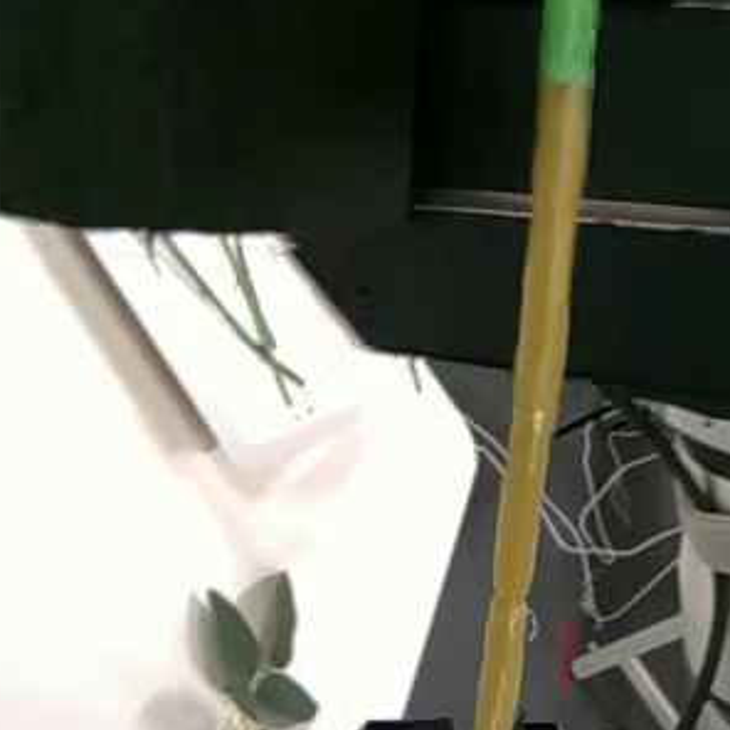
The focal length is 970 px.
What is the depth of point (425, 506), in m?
0.873
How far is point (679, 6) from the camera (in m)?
0.107
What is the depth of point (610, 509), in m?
3.455
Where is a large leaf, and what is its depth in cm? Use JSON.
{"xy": [277, 696], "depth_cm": 57.8}
